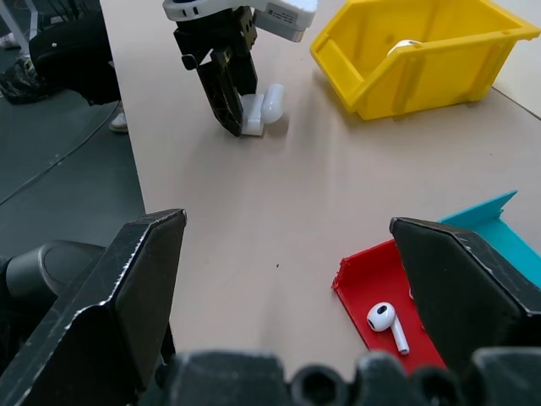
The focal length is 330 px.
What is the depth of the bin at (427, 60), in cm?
30.6
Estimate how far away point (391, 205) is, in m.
0.261
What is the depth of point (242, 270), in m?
0.230
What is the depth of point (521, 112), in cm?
32.8
